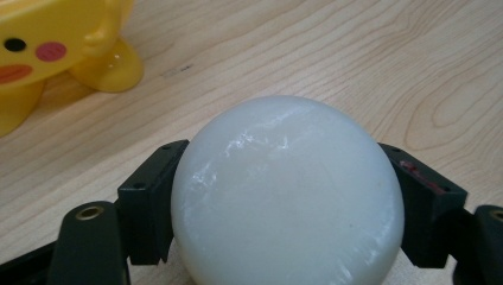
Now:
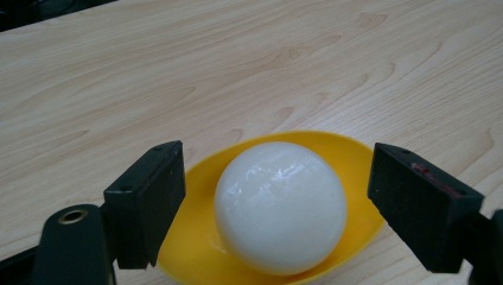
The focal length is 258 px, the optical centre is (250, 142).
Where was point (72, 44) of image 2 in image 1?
out of view
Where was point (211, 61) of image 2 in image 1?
out of view
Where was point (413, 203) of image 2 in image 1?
on the gripper
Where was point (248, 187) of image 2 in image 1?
moved
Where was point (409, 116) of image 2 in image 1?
out of view
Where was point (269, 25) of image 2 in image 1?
out of view
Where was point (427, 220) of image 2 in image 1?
on the gripper
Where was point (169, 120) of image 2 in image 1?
out of view
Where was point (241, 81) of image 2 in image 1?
out of view
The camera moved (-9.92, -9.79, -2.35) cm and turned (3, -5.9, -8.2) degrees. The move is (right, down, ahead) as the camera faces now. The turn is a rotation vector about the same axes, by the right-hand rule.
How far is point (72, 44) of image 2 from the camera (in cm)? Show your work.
In image 1: out of view, so can't triangulate
Depth: about 26.9 cm
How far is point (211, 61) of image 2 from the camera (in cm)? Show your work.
In image 1: out of view, so can't triangulate
Depth: about 25.5 cm
